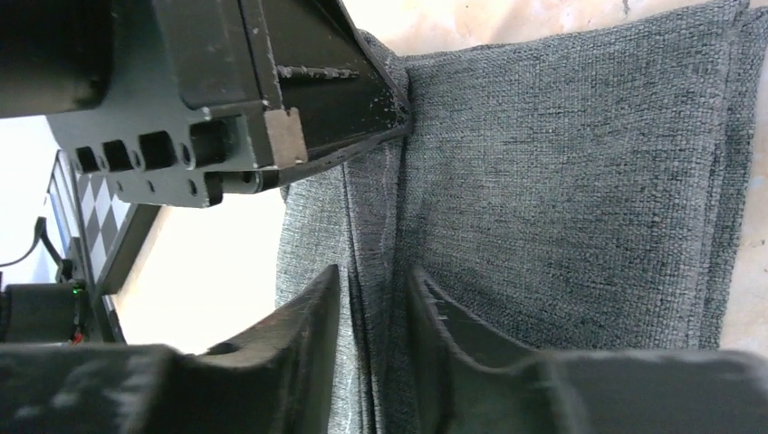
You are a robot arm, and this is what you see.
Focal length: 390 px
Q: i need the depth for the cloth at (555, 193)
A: 12.4 centimeters
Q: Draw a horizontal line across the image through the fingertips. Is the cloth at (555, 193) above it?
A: yes
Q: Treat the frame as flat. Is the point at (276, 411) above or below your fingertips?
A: below
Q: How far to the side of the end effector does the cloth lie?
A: 5.8 centimeters right
